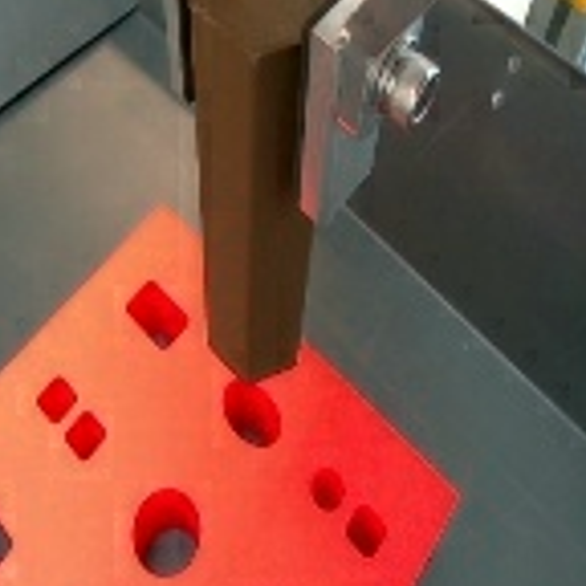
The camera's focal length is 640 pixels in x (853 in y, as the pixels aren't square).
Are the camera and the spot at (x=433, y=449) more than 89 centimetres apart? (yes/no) No
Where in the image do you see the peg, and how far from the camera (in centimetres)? (x=254, y=181), 14 centimetres
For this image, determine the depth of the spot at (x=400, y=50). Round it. 11 centimetres
